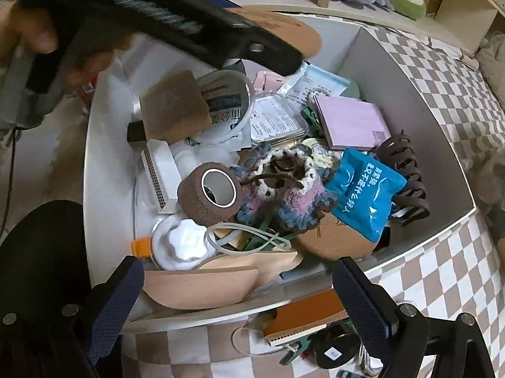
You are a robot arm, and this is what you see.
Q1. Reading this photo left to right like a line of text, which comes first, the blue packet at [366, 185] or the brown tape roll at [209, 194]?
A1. the brown tape roll

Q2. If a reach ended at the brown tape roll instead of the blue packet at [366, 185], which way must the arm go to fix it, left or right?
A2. right

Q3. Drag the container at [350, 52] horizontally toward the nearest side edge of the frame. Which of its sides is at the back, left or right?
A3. left

